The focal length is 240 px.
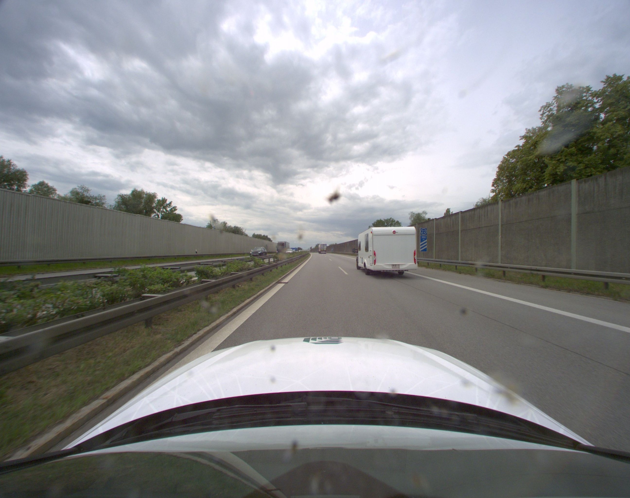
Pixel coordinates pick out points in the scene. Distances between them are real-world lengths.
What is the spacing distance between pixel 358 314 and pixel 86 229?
869 inches

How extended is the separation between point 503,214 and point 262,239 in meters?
67.0

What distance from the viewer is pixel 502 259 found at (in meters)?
13.7

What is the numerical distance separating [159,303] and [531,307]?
320 inches

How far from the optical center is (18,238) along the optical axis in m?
13.6

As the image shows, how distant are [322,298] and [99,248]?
20838 mm

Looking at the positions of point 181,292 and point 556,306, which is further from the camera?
point 556,306

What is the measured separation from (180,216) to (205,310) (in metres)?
71.2

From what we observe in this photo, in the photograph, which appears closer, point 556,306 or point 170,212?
point 556,306

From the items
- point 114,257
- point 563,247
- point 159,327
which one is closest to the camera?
point 159,327

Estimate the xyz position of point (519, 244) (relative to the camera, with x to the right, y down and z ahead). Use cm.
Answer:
(1062, -13, 1253)

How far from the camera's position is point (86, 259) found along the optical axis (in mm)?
15725

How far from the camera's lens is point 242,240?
53669 millimetres

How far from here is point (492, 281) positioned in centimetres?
1026

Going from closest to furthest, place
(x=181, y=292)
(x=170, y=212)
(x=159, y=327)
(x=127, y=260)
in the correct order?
(x=159, y=327)
(x=181, y=292)
(x=127, y=260)
(x=170, y=212)

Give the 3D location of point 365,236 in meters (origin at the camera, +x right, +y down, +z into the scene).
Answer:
(2.71, -0.65, 13.88)

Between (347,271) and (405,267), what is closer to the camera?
(405,267)

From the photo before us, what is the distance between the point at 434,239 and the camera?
19.4 meters

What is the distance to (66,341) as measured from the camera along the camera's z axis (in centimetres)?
245

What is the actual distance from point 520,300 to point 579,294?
2601 mm

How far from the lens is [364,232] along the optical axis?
14011 mm

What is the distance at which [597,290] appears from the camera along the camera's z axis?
7422 millimetres

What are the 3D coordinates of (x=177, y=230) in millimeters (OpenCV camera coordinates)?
(-17304, -2032, 28647)
